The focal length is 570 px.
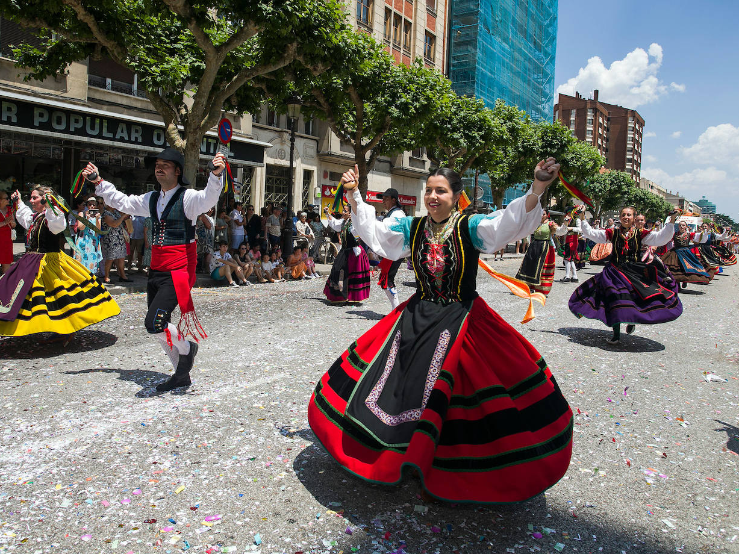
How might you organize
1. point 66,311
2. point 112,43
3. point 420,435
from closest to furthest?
point 420,435 < point 66,311 < point 112,43

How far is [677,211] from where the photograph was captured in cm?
763

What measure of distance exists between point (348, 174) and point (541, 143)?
33.0m

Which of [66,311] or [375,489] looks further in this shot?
[66,311]

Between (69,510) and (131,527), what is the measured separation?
38 cm

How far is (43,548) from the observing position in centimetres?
246

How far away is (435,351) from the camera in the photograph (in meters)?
2.98

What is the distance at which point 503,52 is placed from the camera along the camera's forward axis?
149 feet

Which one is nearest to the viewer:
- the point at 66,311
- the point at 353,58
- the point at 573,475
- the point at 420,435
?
the point at 420,435

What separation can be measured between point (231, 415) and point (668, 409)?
12.1 ft

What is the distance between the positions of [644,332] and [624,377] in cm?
326

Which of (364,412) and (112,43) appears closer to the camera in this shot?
(364,412)

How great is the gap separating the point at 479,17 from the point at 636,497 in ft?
142

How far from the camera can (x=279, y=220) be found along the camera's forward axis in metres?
16.8

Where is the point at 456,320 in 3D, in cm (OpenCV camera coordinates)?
(47, 23, 310)

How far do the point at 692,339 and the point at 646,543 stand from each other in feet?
21.5

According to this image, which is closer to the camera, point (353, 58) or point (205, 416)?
point (205, 416)

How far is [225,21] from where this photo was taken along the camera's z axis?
1245cm

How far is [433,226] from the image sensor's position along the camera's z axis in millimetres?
3414

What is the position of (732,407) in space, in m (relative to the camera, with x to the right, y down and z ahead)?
(3.25, 1.17, 5.16)

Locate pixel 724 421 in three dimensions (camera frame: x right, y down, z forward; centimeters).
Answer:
(293, 119, 475)

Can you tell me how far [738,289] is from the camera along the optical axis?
688 inches

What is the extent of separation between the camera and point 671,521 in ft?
9.93
